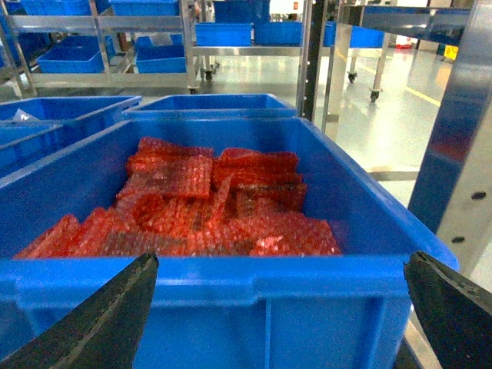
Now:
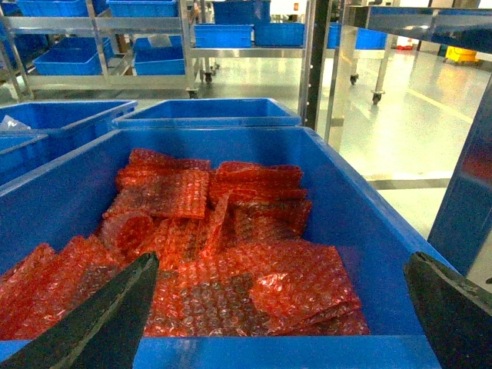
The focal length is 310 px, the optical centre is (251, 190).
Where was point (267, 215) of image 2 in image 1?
[266, 197]
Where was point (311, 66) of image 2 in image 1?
[308, 63]
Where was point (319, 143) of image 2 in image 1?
[314, 131]
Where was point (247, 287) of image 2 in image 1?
[248, 248]
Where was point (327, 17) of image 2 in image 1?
[322, 15]
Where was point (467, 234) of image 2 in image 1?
[435, 201]
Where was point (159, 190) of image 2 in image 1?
[167, 173]
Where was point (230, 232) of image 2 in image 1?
[232, 211]
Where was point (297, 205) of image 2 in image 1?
[294, 188]
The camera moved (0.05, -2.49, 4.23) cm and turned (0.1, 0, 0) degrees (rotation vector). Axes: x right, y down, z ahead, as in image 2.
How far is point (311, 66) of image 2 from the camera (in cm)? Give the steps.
Same point in image 1: (308, 63)
Lens distortion: small
Without the rotation = (308, 63) rotated by (-0.1, 0, 0) degrees = (308, 64)
Parallax in x = 308 - 311 = -3 px, too small to triangulate
Depth: about 78.2 cm
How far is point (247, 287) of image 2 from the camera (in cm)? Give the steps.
Same point in image 1: (248, 248)
Lens distortion: small
Without the rotation = (248, 248) rotated by (-0.1, 0, 0) degrees = (248, 249)
Parallax in y = 249 - 287 = -38 px
Pixels from centre = 249 - 190 = 59 px
Depth = (focal length * move down - pixels from centre * move ahead) / parallax = (310 * (-2.49) - 59 * 4.23) / (-38) = (-771.9 - 249.57) / (-38) = -1021.47 / (-38) = 26.9 cm
